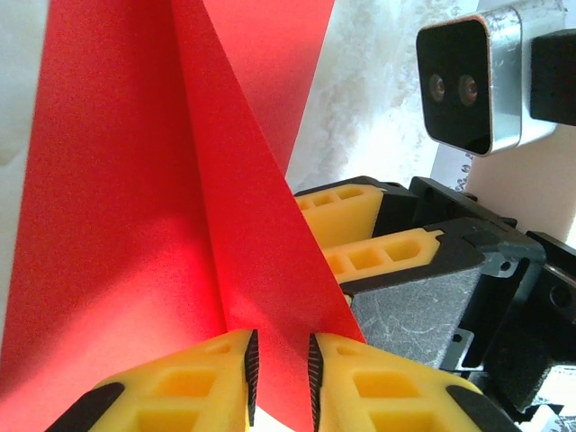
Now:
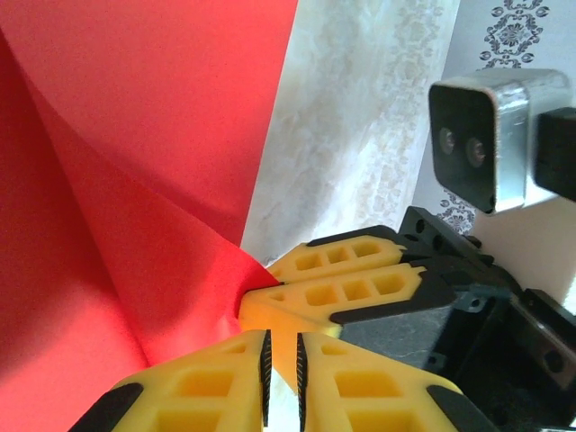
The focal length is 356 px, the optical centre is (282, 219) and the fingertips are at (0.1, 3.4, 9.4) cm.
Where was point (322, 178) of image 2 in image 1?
[349, 156]
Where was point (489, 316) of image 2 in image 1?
[521, 281]
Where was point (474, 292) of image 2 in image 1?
[504, 252]
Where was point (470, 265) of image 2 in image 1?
[493, 226]
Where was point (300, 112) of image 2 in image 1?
[335, 88]
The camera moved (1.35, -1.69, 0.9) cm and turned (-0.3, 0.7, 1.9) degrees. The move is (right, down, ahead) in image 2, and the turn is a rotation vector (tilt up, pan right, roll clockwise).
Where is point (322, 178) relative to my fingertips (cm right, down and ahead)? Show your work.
Same point in image 1: (349, 156)
Lens distortion: small
With the camera's turn undone = (349, 156) rotated by (0.3, -0.7, -1.9) degrees = (342, 152)
Shift in y = 152 − 178 = -26 px
Pixels from centre = 152 − 219 = -67 px
Depth = (focal length × move down − pixels from centre × move ahead) / shift = (356 × (-1.69) − (-67) × 0.9) / (-26) = (-601.64 − (-60.3)) / (-26) = -541.34 / (-26) = 20.8 cm
Right of the camera = (x − centre x) × depth / focal length = (322 − 282) × 20.8 / 356 = 2.3 cm
Down from the camera = (y − centre y) × depth / focal length = (178 − 219) × 20.8 / 356 = -2.4 cm
Offset = (right, down, depth) − fingertips = (2.3, -2.4, 20.8) − (0.1, 3.4, 9.4) = (2.2, -5.8, 11.4) cm
If I closed now, would that point be between the fingertips? no
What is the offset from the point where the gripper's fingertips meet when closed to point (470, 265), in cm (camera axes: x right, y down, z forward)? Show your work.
Same point in image 1: (493, 226)
Lens distortion: small
With the camera's turn undone = (493, 226) rotated by (0.3, -0.7, -1.9) degrees = (487, 217)
Shift in y = 217 − 265 = -48 px
Pixels from centre = 217 − 219 = -2 px
Depth = (focal length × move down − pixels from centre × move ahead) / shift = (356 × (-1.69) − (-2) × 0.9) / (-48) = (-601.64 − (-1.8)) / (-48) = -599.84 / (-48) = 12.5 cm
Right of the camera = (x − centre x) × depth / focal length = (470 − 282) × 12.5 / 356 = 6.6 cm
Down from the camera = (y − centre y) × depth / focal length = (265 − 219) × 12.5 / 356 = 1.6 cm
Offset = (right, down, depth) − fingertips = (6.6, 1.6, 12.5) − (0.1, 3.4, 9.4) = (6.5, -1.8, 3.1) cm
If I closed now, would that point be between the fingertips? no
